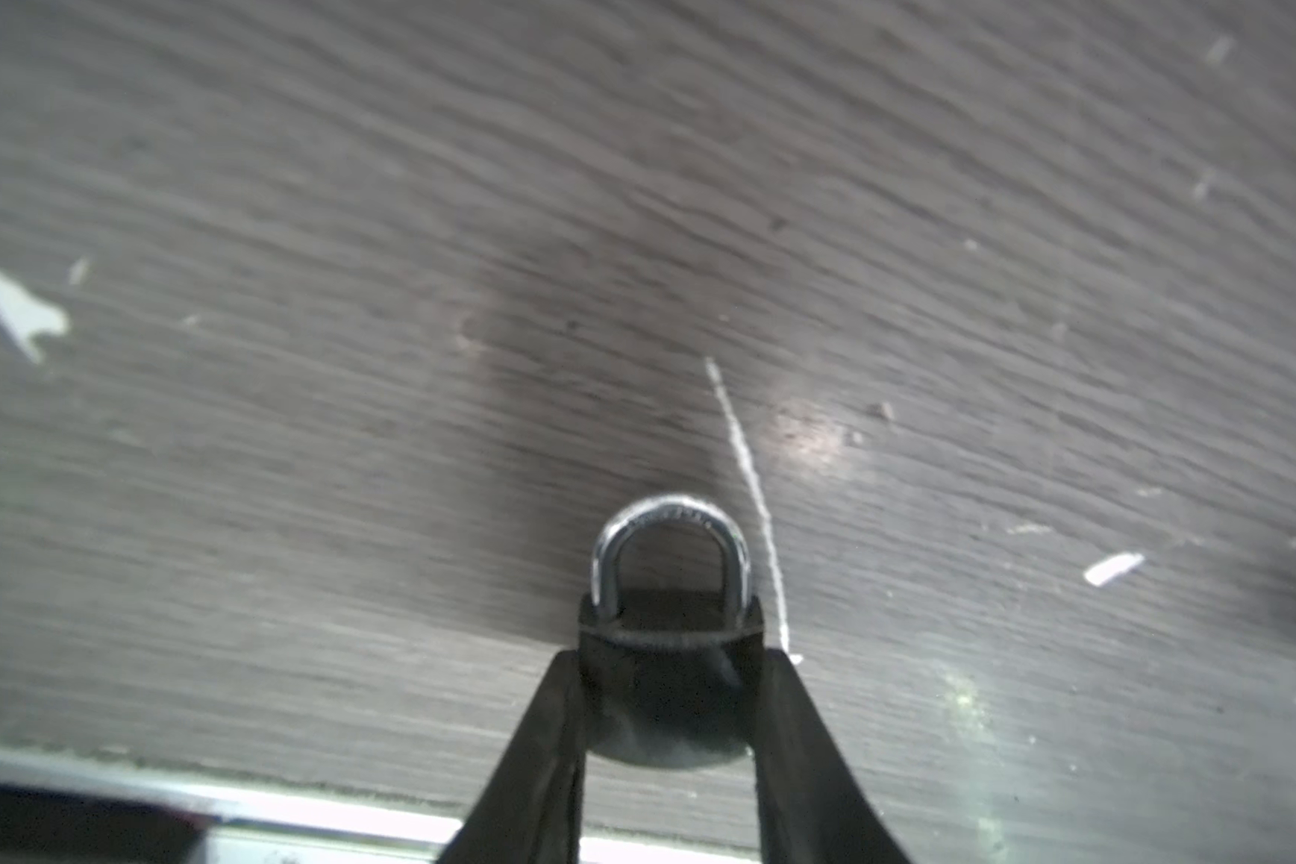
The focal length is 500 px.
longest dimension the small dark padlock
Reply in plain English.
I'd put the small dark padlock at 5 centimeters.
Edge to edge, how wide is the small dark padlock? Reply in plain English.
About 3 centimeters, judging by the image.
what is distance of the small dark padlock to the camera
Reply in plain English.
Approximately 8 centimeters.
